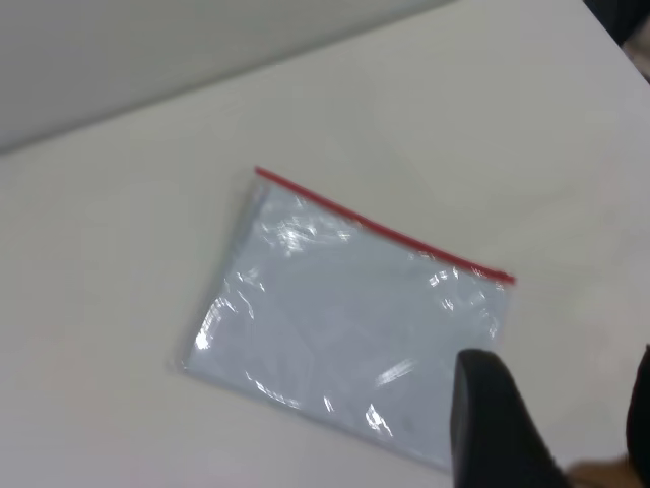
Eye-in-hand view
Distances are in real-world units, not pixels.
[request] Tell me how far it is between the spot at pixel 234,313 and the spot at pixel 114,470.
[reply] approximately 18.1 centimeters
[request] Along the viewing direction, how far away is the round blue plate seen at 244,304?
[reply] not visible
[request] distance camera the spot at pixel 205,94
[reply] approximately 73.6 centimeters
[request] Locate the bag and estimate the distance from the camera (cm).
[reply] 345,316, 67.0 centimeters
